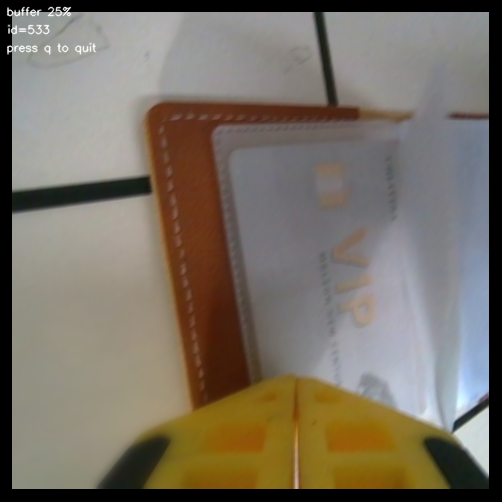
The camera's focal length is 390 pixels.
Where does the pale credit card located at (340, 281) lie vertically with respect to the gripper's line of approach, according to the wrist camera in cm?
Target offset 1.9 cm up.
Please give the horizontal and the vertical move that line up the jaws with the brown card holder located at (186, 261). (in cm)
It needs 2.3 cm to the left and 3.3 cm up.
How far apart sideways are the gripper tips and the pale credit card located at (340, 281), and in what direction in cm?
Close to 1.2 cm to the right.
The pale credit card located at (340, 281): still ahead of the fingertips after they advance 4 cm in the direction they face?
No.
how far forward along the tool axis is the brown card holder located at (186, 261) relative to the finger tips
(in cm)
Looks like 0.6 cm.
